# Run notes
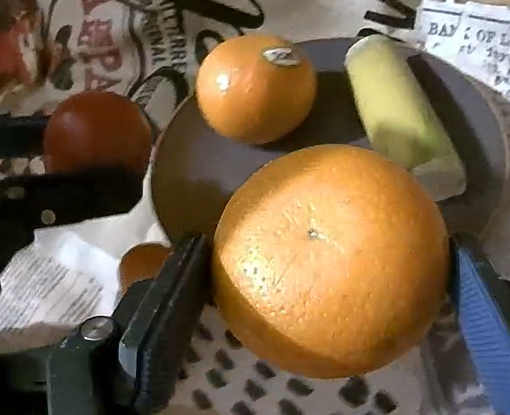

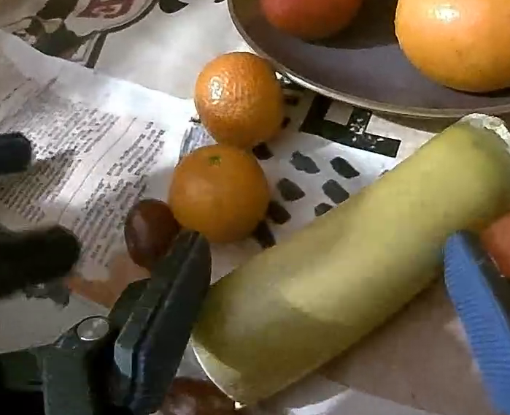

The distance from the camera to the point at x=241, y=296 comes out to 11.7 cm.
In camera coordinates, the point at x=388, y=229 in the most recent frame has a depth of 11.6 cm.
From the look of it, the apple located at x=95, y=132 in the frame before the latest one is 16.3 cm from the camera.
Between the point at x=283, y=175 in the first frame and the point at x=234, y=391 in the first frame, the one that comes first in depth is the point at x=283, y=175 in the first frame.
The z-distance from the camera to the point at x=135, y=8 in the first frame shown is 30.3 cm.
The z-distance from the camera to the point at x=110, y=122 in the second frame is 20.7 cm.
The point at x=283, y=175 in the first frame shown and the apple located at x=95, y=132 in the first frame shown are 8.6 cm apart.
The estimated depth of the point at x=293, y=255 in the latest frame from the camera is 12.0 cm.
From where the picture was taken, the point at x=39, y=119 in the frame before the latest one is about 18.4 cm away.
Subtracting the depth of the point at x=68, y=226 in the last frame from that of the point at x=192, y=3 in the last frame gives 5.8 cm.
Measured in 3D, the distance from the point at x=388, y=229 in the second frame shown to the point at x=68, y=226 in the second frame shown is 12.9 cm.
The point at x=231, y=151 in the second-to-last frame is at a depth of 26.5 cm.
